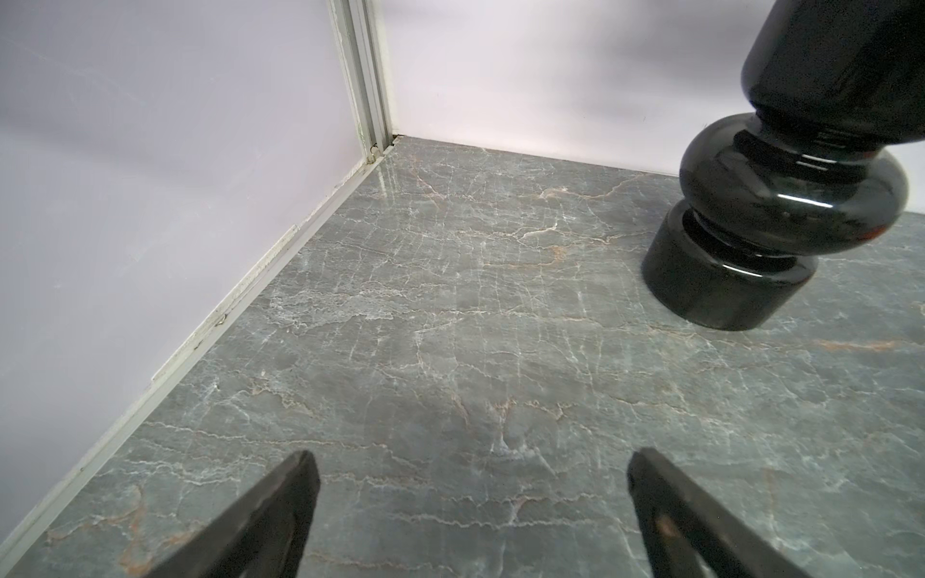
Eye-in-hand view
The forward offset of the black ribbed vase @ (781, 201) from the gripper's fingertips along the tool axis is 107 mm.
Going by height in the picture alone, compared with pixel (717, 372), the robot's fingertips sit lower.
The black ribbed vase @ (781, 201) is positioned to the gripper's right.
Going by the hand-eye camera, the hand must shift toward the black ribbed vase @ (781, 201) up.
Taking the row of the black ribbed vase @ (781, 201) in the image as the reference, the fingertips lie below it.
